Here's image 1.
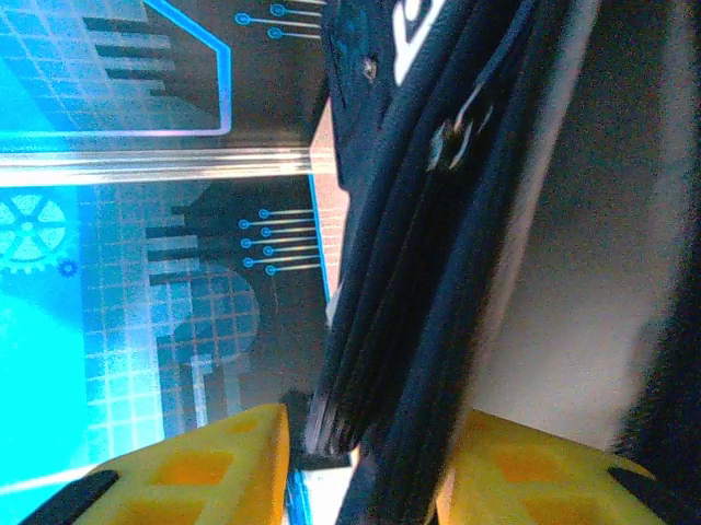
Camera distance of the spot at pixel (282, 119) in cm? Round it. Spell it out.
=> Seventy-two centimetres
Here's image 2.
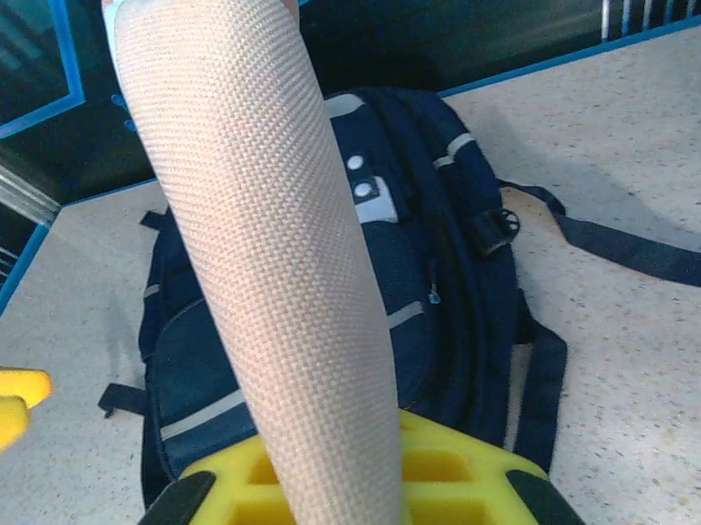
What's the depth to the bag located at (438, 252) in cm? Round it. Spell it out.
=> Thirty-one centimetres
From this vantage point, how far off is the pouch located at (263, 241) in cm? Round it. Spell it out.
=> Six centimetres
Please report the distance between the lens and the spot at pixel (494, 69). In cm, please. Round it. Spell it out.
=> Forty-nine centimetres
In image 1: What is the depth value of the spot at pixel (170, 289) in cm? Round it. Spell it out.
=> Seventy-four centimetres
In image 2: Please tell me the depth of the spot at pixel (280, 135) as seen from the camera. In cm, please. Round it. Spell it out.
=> Six centimetres
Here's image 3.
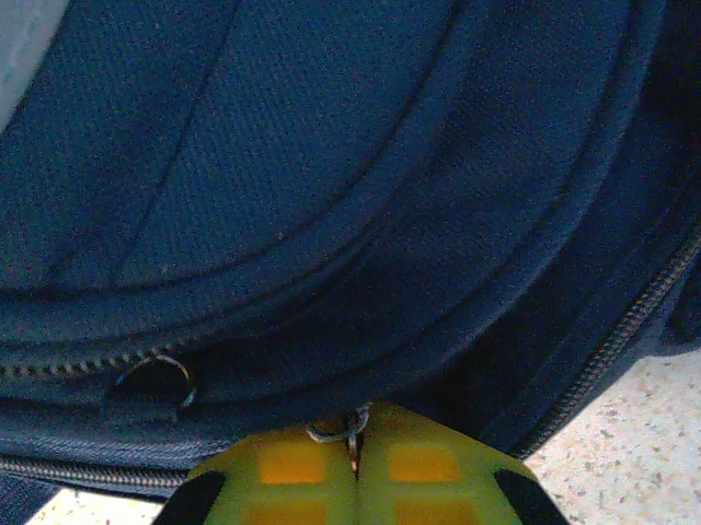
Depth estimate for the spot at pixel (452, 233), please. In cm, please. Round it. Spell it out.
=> Eight centimetres
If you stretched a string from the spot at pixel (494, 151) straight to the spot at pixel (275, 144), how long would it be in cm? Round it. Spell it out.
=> Four centimetres
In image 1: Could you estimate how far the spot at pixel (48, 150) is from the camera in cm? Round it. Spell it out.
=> Seventy centimetres
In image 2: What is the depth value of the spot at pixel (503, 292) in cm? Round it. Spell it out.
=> Thirty centimetres
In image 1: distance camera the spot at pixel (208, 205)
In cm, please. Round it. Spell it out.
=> Seventy-nine centimetres
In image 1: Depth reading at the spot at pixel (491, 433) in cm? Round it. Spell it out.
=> Seven centimetres
